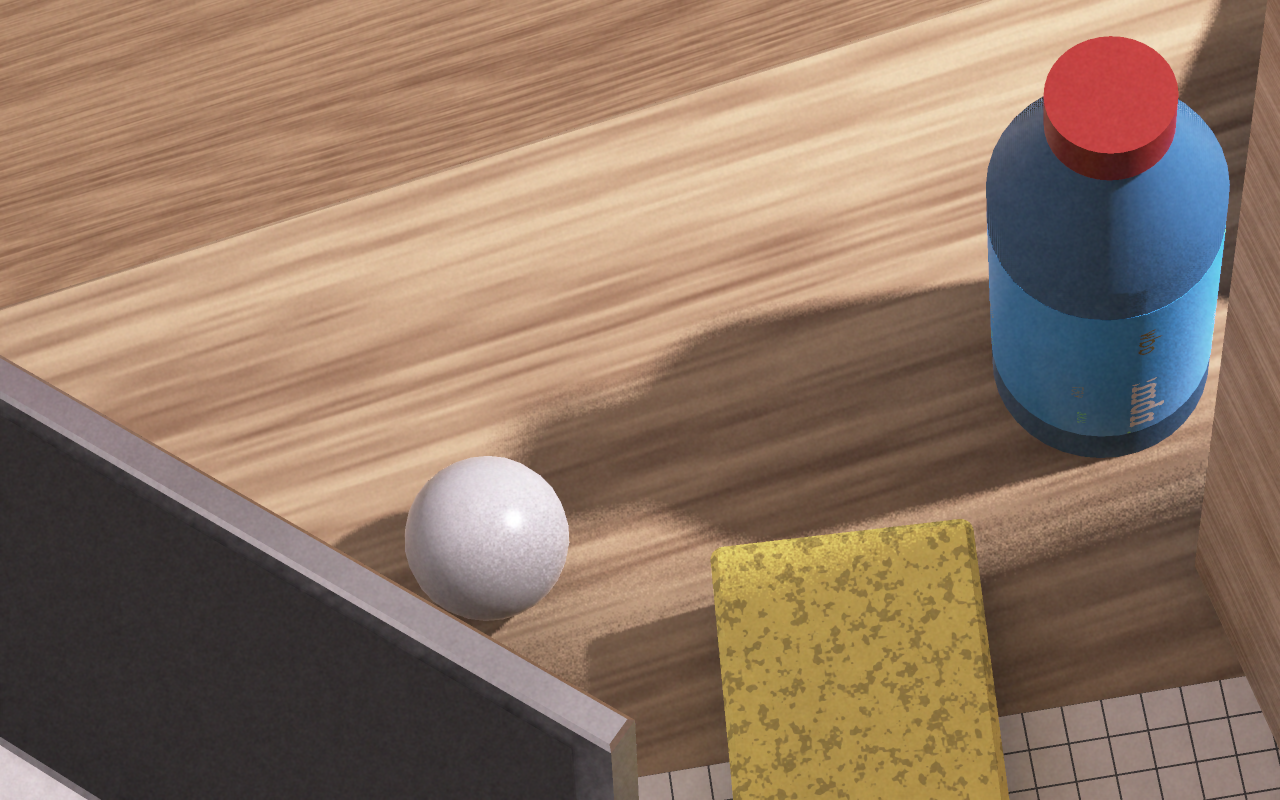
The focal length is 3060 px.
distance camera to the bottle @ (1105, 253) ... 27.9 inches
the ball @ (486, 538) measured width ... 1.6 inches
the ball @ (486, 538) distance to camera ... 30.6 inches
